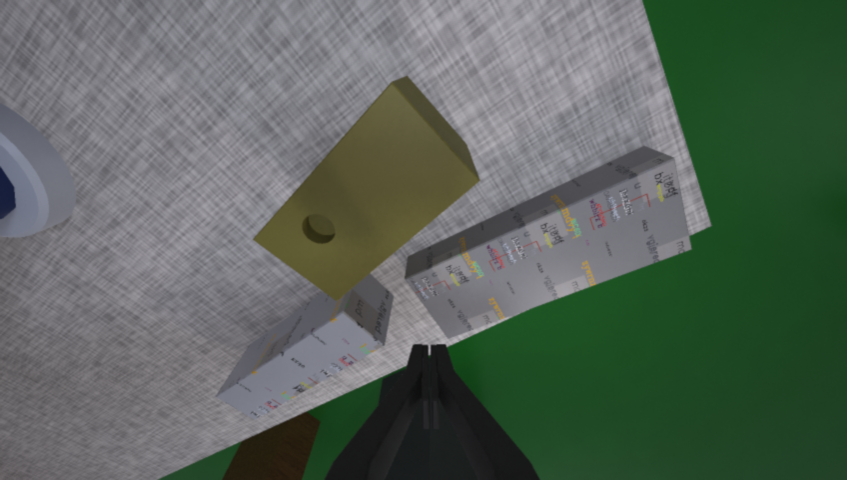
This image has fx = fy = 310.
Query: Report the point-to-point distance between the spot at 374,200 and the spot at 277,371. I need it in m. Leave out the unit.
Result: 0.157
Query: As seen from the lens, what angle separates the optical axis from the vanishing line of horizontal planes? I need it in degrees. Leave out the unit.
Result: 61
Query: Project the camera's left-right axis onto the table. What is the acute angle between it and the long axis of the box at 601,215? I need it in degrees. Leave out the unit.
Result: 30
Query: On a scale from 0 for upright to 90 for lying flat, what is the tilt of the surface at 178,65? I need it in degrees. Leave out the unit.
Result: 90
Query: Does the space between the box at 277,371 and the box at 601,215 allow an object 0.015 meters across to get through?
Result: Yes.
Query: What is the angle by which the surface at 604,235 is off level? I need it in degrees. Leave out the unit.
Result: 0
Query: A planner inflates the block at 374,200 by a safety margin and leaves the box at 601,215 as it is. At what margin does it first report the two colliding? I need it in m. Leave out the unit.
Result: 0.031
